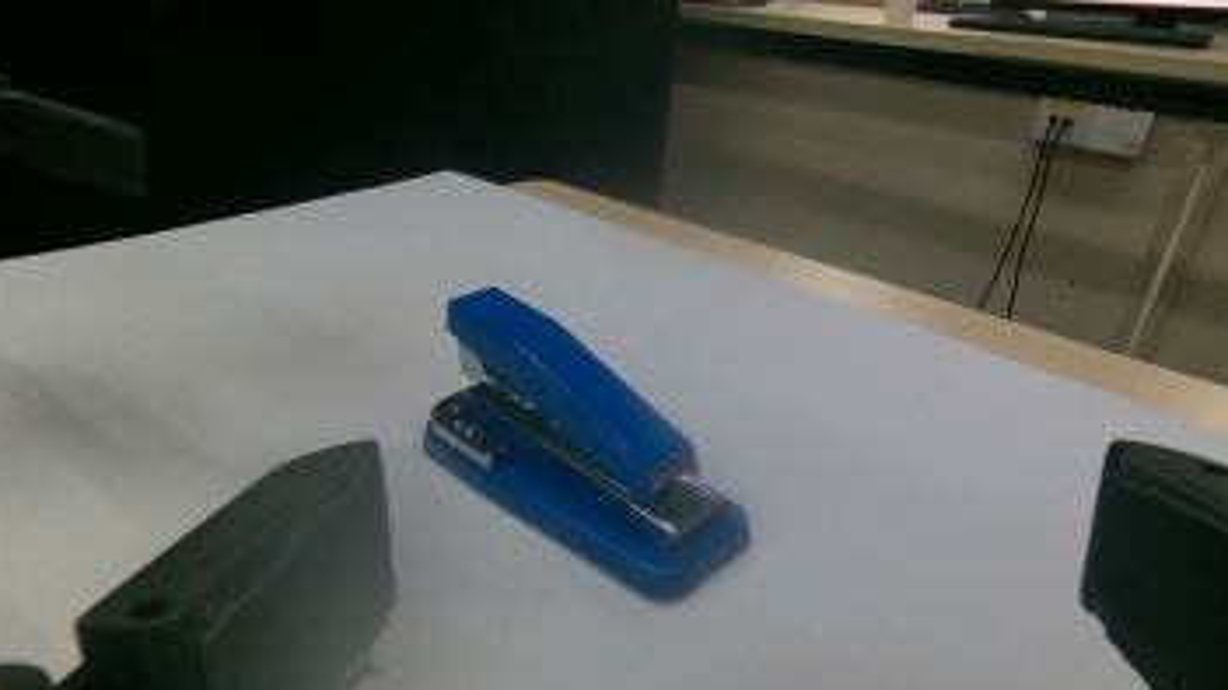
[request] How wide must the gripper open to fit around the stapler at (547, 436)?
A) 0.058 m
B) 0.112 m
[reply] A)
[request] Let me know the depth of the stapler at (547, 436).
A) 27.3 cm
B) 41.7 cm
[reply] A)
